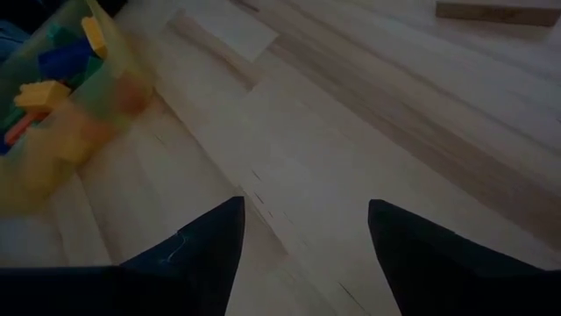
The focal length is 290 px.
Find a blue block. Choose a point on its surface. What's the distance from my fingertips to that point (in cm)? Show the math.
Where the fingertips would meet: at (311, 208), depth ≈ 10.9 cm
Blue block: at (63, 61), depth ≈ 33.6 cm
Ahead = object depth − fingertip depth = 33.6 − 10.9 = 22.7 cm
Right of the fingertips ≈ -27.2 cm
Down from the fingertips ≈ -13.5 cm
Straight-line distance = √(ahead² + right² + down²) = √(22.7² + (-27.2)² + (-13.5)²) = 37.9 cm
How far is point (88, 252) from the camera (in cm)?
28.5
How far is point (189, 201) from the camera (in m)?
0.257
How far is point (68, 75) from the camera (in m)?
0.347
